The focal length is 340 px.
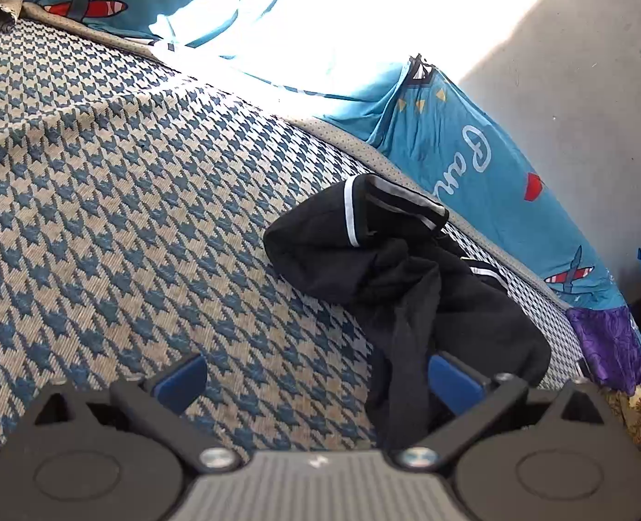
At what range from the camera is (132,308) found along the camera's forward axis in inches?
7.09

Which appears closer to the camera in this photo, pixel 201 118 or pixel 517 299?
pixel 201 118

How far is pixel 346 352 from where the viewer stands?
0.859ft

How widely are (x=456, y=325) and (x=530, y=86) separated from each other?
0.528m

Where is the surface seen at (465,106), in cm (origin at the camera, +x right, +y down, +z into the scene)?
(23.5, -25.3, 48.3)

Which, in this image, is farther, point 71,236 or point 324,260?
point 324,260

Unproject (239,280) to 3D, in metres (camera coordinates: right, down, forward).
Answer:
(-0.058, 0.014, 0.243)

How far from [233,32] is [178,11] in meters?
0.089

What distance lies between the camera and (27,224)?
159 mm

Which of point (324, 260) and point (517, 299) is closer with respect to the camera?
point (324, 260)

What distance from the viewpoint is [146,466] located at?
0.051 metres

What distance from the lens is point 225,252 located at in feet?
0.821

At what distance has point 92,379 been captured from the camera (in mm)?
141

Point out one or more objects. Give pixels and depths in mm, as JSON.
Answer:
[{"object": "black garment", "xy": [402, 276], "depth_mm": 245}, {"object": "teal plane-print bedding", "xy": [494, 166], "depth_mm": 533}, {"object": "white-trimmed hem", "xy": [395, 205], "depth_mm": 260}]

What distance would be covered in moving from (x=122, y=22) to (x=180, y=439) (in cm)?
52.2

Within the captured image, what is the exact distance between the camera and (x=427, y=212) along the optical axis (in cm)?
28.1

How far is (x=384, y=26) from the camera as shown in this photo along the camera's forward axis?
41.2 cm

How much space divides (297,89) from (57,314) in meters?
0.407
